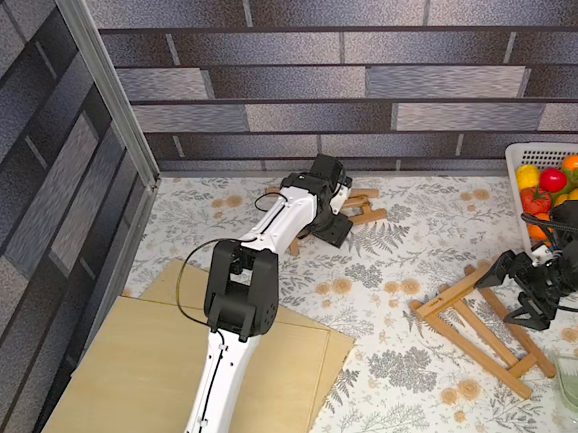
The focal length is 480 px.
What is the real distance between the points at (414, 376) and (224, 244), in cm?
45.4
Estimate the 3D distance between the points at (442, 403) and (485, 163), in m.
0.648
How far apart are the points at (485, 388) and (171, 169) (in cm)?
93.7
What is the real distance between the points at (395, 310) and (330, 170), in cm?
32.1
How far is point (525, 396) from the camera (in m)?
0.855
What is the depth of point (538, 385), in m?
0.890
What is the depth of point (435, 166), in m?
1.277
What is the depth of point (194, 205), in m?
1.177
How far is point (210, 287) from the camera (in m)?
0.684
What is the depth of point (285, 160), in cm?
124.5
